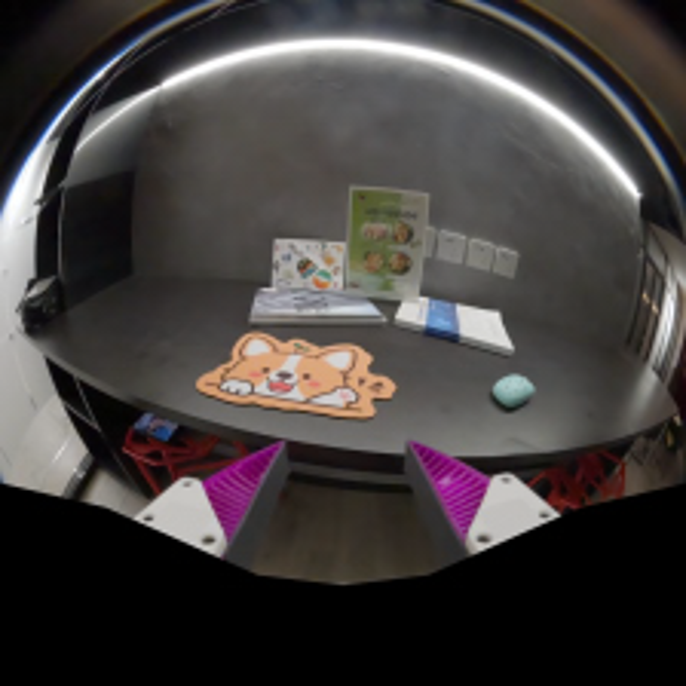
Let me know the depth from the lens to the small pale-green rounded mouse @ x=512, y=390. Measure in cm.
About 36.7 cm from the camera.
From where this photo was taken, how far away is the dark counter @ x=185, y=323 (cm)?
It's 51.2 cm away.
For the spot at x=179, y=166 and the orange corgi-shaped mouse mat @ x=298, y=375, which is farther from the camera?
It's the spot at x=179, y=166.
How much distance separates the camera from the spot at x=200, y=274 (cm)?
I'd estimate 83.1 cm.
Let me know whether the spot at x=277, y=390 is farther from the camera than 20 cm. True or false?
true
